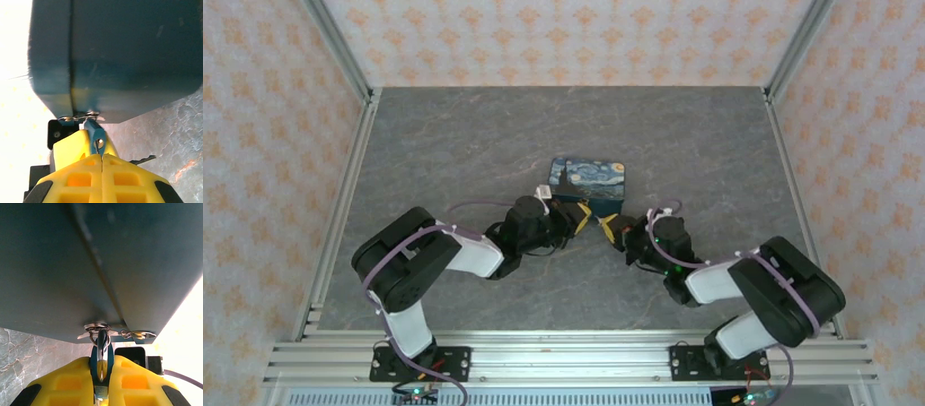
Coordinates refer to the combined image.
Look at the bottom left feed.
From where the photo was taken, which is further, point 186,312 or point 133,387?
point 186,312

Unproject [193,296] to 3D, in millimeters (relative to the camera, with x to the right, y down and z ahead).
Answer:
(342, -29, 618)

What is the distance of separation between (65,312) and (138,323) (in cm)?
3.5

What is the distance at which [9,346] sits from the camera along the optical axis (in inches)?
5.11

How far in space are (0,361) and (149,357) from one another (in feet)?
0.554

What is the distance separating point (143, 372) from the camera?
7.4cm

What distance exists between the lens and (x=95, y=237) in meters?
0.033

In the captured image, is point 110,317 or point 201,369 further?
point 201,369

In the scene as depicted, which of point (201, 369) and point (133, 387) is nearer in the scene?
point (133, 387)

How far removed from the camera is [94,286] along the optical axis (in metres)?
0.049

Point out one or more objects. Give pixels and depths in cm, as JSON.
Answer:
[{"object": "metal hasp", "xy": [96, 327], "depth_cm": 8.0}, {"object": "small blue padlock", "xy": [101, 347], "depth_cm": 7.1}]

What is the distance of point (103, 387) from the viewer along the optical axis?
0.236 feet

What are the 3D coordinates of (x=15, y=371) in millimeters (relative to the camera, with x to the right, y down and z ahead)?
(-75, 59, 142)

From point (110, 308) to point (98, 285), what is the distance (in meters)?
0.017

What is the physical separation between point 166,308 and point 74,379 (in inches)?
1.87

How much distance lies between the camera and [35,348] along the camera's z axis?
162 mm

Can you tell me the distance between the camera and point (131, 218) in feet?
0.097

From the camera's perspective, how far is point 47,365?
7.44 inches
